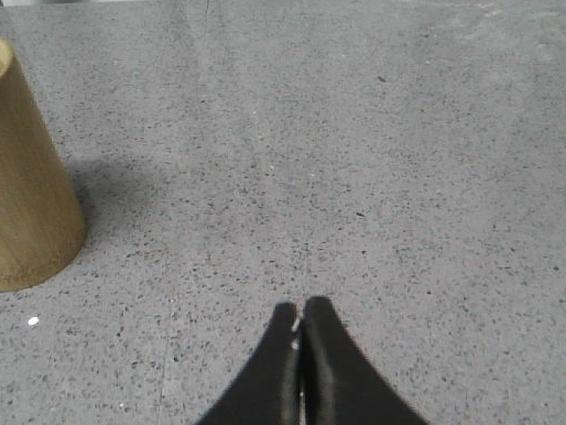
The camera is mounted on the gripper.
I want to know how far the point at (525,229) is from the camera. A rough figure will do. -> ~357 millimetres
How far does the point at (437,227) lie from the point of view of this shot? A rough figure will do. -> ~361 millimetres
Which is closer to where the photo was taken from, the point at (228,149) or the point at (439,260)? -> the point at (439,260)
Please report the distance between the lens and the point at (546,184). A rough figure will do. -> ~385 millimetres
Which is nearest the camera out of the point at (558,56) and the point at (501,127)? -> the point at (501,127)
